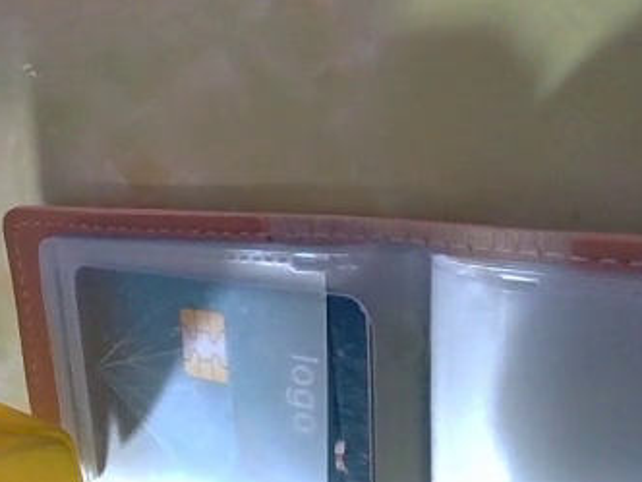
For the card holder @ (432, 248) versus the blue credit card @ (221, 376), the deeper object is the blue credit card.
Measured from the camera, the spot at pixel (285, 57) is 10.8 cm away.
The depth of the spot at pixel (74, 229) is 13.5 cm.
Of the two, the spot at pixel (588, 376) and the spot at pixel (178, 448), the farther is the spot at pixel (178, 448).
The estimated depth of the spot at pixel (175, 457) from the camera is 13.2 cm.
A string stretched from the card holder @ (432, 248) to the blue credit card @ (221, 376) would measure 4.2 cm.
